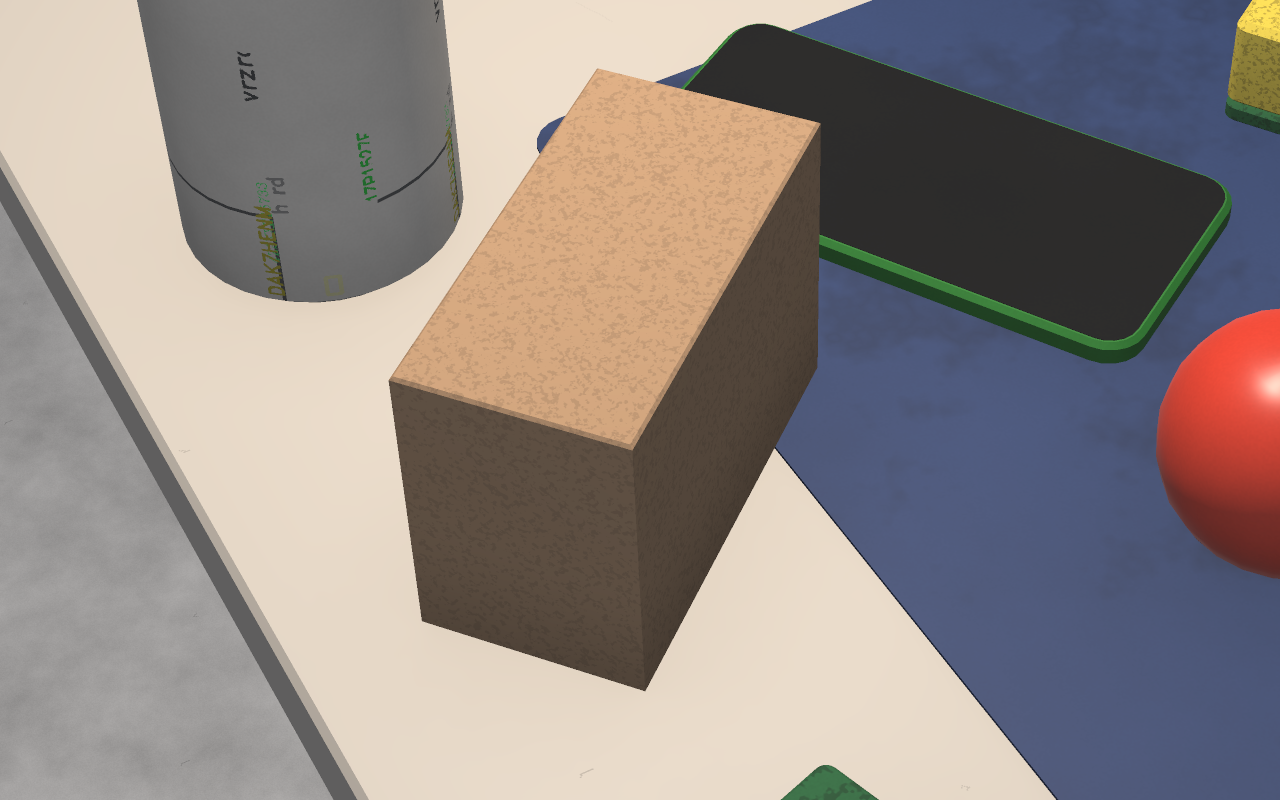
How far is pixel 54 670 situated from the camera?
1784mm

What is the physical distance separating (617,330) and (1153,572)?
0.154 m

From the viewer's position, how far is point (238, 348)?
779mm

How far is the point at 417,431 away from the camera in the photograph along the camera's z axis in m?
0.657

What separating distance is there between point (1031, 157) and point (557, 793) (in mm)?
244

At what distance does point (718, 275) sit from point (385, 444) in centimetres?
12.7

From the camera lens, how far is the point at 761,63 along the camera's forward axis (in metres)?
0.840

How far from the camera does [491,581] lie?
0.685 m

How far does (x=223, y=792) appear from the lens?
171.5cm

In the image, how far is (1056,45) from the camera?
854mm

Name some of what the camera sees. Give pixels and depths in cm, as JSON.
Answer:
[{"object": "phone", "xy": [981, 196], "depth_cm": 79.8}]

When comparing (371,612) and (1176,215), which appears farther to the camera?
(1176,215)

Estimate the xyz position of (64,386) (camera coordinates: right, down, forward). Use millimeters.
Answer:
(-388, -9, 1955)

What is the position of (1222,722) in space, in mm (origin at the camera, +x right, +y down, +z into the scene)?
(136, 76, 680)

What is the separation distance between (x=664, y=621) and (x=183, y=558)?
1192mm

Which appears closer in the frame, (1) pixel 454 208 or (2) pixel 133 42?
(1) pixel 454 208

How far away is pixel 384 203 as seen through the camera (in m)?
0.766

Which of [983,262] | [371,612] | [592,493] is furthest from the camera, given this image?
[983,262]
